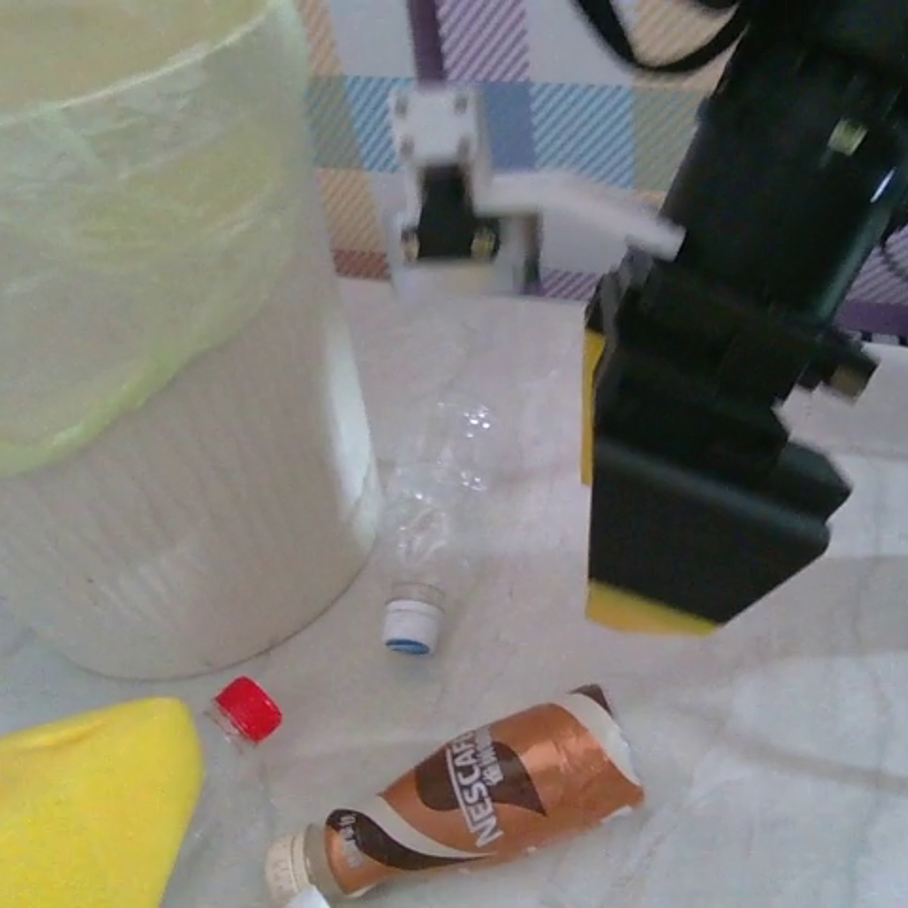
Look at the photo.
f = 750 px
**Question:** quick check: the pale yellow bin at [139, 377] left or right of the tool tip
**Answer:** Left.

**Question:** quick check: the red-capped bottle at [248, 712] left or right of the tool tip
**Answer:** Left.

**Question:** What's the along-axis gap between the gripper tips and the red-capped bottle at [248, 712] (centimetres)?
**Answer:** 19.6 centimetres.

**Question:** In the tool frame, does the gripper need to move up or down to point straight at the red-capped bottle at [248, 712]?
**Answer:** Down.

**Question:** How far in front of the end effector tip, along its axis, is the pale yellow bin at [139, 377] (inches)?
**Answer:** 7.4 inches.

